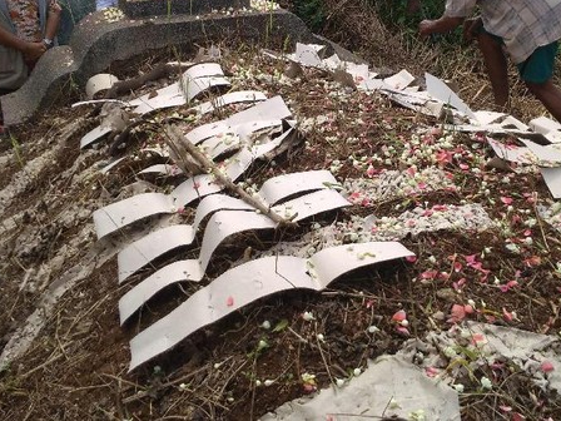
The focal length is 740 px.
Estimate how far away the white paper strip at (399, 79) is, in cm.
404.3
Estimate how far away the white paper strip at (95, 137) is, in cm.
354.1
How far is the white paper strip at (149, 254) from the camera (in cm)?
249.4
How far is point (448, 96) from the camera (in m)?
3.60
